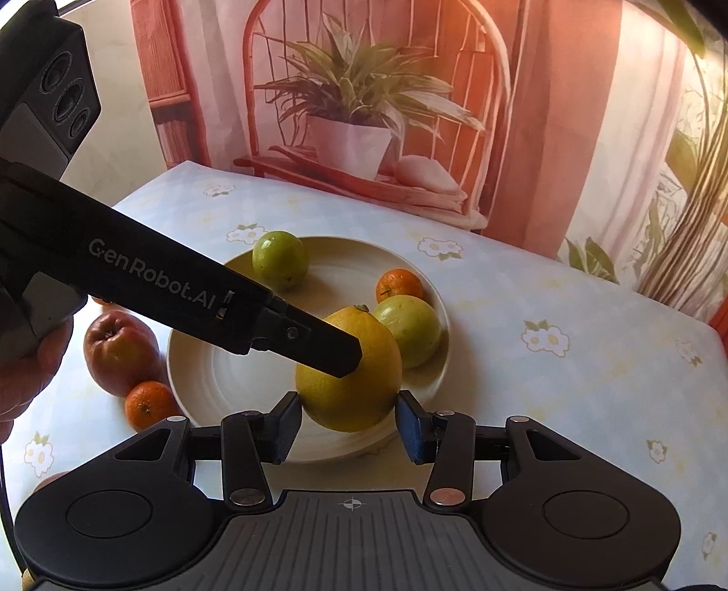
Q1. dist the point at (576, 333) to the red apple located at (120, 353)?
A1. 35.1 cm

Q2. What's the depth to the red apple located at (120, 353)?
A2. 18.6 cm

Q3. please estimate depth for the point at (373, 431)
A3. 18.5 cm

